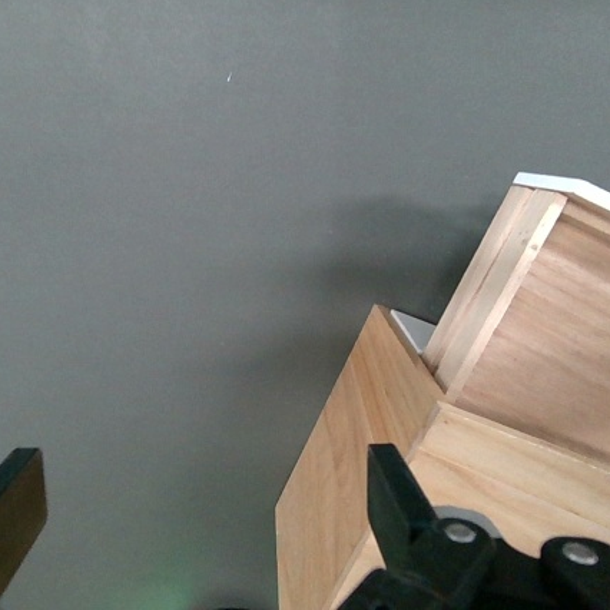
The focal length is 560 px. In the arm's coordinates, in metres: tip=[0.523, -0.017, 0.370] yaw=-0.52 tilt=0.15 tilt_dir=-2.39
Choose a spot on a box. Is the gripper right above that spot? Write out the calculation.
Box: at (347, 496)
Going straight down, the gripper lands at: (250, 245)
Error right in the picture ≈ 0.077 m
Error up in the picture ≈ -0.173 m
Picture right, in the arm's axes = (cos(yaw), sin(yaw)) = (cos(-0.52), sin(-0.52)) = (0.868, -0.497)
Picture up, in the arm's axes = (-sin(yaw), cos(yaw)) = (0.497, 0.868)
Move = error right × picture right + error up × picture up = 0.077 × (0.868, -0.497) + (-0.173) × (0.497, 0.868) = (-0.019, -0.188) m
New position = tip + move = (0.523, -0.017) + (-0.019, -0.188) = (0.504, -0.205) m
Length of the move = √((-0.019)² + (-0.188)²) = 0.189 m
Lined up (within 0.02 m)? 0.189 ≥ 0.02, so no
